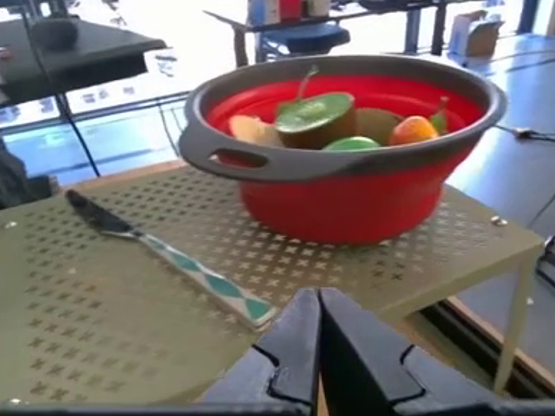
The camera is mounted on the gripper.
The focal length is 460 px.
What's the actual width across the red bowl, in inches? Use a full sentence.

To fit around the red bowl, the fingers should spread 6.0 inches.

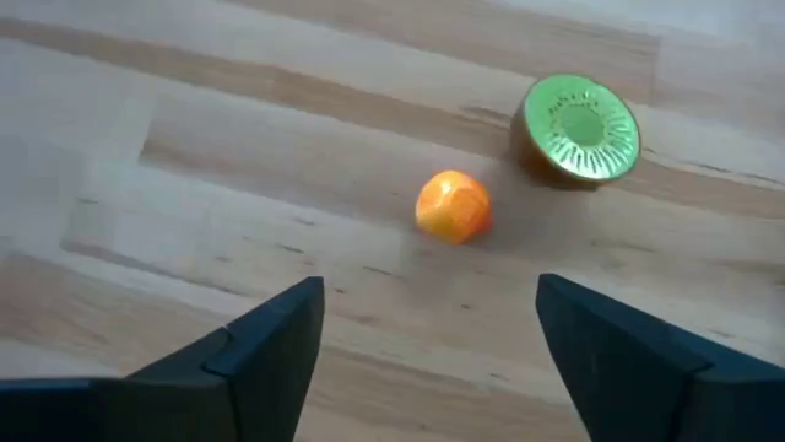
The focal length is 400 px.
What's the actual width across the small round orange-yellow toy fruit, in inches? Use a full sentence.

To fit around the small round orange-yellow toy fruit, the fingers should spread 1.3 inches.

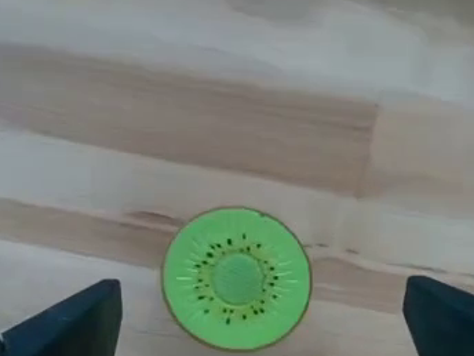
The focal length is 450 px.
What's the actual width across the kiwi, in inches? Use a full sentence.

To fit around the kiwi, the fingers should spread 1.9 inches.

